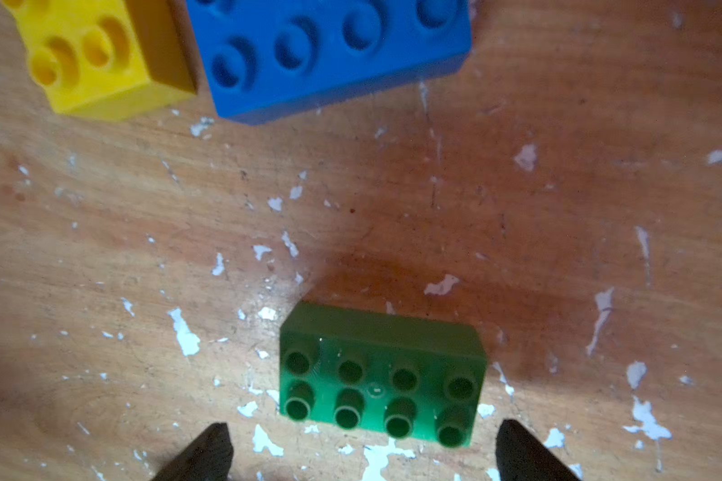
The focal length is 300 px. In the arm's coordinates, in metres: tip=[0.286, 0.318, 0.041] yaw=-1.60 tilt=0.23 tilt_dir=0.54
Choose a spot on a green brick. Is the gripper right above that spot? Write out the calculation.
Green brick: at (379, 372)
Spot straight below the gripper: (369, 429)
Error right in the picture ≈ 0.002 m
Error up in the picture ≈ 0.020 m
Picture right, in the arm's axes = (cos(yaw), sin(yaw)) = (cos(-1.60), sin(-1.60)) = (-0.029, -1.000)
Picture up, in the arm's axes = (-sin(yaw), cos(yaw)) = (1.000, -0.029)
Move = error right × picture right + error up × picture up = 0.002 × (-0.029, -1.000) + 0.020 × (1.000, -0.029) = (0.020, -0.003) m
Target = tip + move = (0.286, 0.318) + (0.020, -0.003) = (0.306, 0.315) m
Length of the move = √(0.020² + (-0.003)²) = 0.02022 m
Lined up (within 0.02 m)? 0.02022 ≥ 0.02, so no
